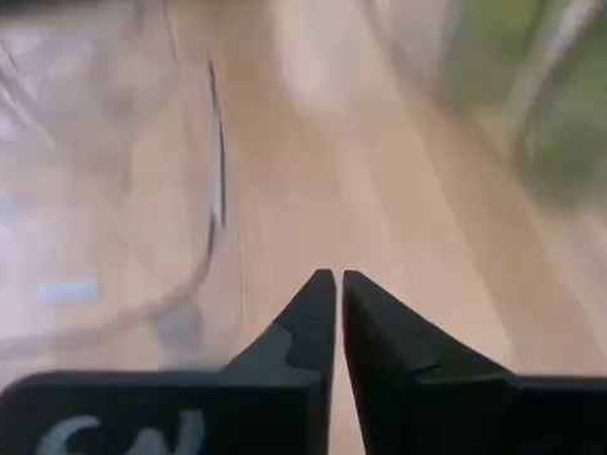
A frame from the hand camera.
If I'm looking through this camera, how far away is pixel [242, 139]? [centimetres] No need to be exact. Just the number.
34
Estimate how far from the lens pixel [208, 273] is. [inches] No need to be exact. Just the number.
11
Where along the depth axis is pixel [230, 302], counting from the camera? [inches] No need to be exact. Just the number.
11
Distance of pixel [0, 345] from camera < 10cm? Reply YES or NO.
NO.
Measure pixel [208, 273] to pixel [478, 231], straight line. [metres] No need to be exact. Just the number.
0.19
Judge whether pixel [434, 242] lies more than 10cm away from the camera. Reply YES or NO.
YES.
